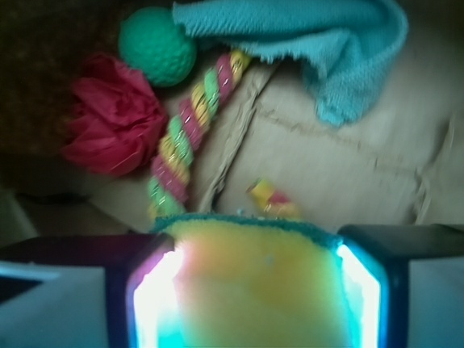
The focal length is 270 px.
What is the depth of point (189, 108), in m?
0.13
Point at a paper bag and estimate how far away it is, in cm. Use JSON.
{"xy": [363, 162], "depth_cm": 14.6}
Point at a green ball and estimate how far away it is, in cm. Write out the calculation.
Position in the image: (157, 45)
Edges: (131, 14), (181, 81)
Span in the image = sqrt((181 - 131)^2 + (81 - 14)^2) = 84 px
Physical span ≈ 3.9 cm
Depth = focal length * physical span / span in the image = 270 * 3.9 / 84 = 12.5 cm
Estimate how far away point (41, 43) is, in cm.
12.3
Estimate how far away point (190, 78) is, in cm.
15.6
